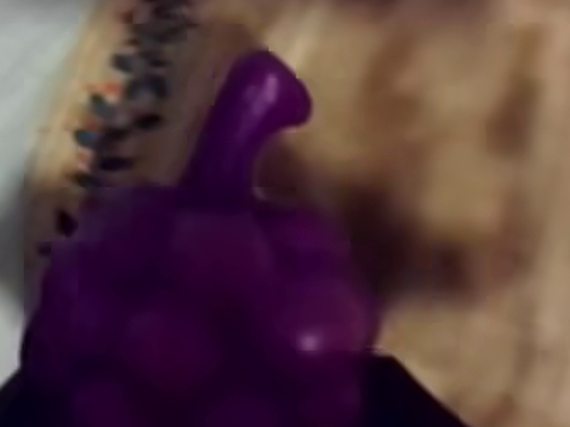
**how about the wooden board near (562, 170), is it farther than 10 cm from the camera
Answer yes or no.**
yes

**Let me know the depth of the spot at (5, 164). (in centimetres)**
Depth: 19.2 cm.

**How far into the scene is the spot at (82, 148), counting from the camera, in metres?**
0.186 m or so.

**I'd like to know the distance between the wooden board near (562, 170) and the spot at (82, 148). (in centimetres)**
roughly 14.5 cm

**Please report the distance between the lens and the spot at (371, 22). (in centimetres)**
It's roughly 18.5 cm from the lens.

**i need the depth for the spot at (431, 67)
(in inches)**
The camera is 7.4 in from the spot at (431, 67).

